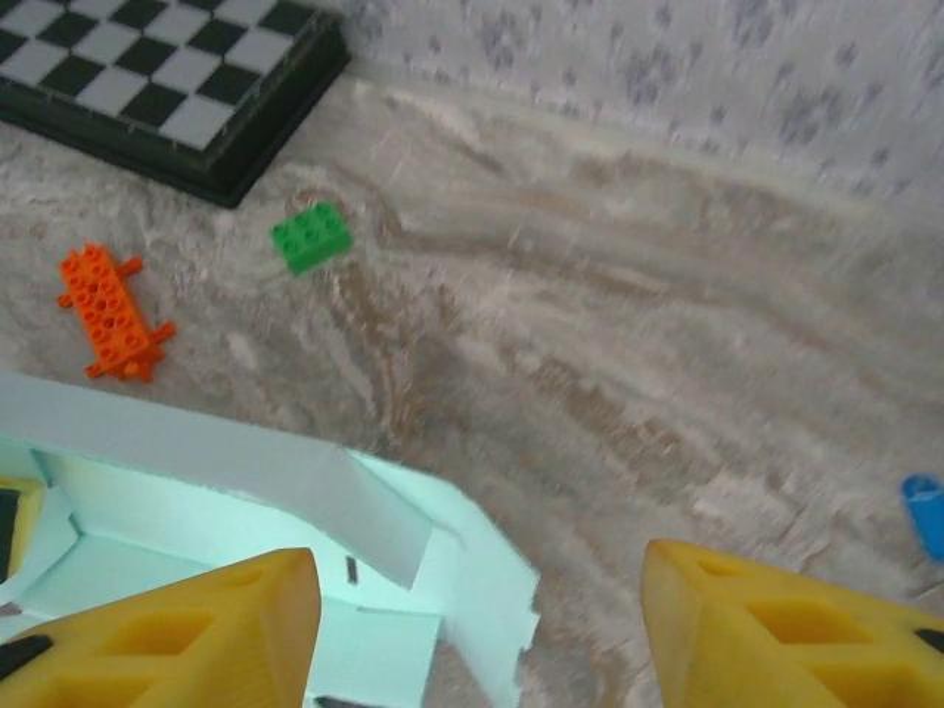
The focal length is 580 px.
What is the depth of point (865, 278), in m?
0.38
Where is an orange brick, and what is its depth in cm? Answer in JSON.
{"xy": [111, 310], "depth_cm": 37.0}
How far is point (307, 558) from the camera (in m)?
0.09
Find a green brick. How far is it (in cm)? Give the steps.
Position in the image: (311, 236)
Edges: (278, 253), (344, 220)
Size in pixels = sqrt((344 - 278)**2 + (253 - 220)**2) = 74 px
Actual size ~ 5.0 cm
Distance = focal length * actual size / size in pixels = 580 * 5.0 / 74 = 39.2 cm
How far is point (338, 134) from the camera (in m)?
0.46
